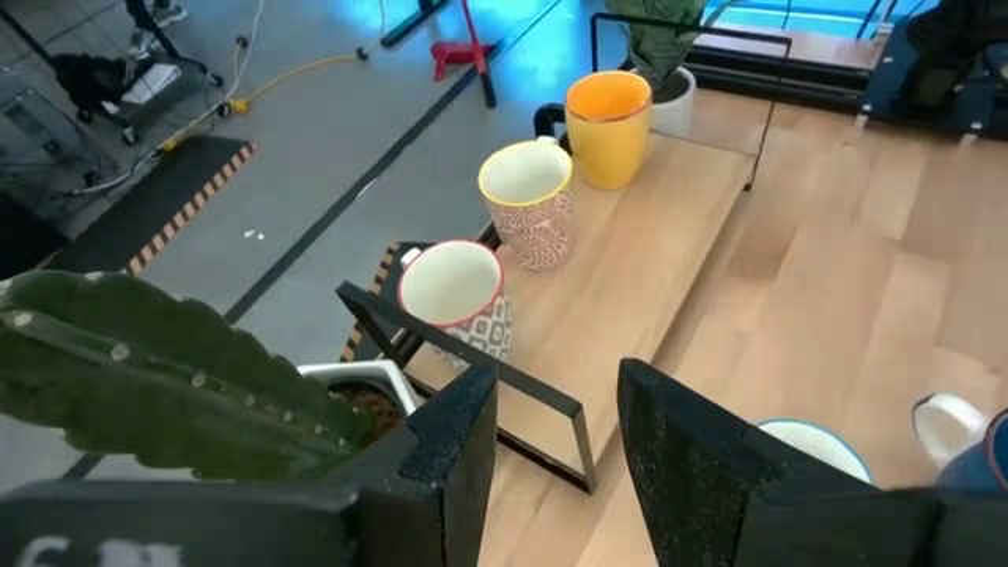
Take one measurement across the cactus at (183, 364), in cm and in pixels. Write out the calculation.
Physical size ~ 7.4 cm
Endpoints: (159, 467), (199, 303)
Size in the image = sqrt((199 - 159)**2 + (467 - 303)**2) = 169 px
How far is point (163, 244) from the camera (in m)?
2.190
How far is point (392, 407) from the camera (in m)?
0.371
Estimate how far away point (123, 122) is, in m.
2.725
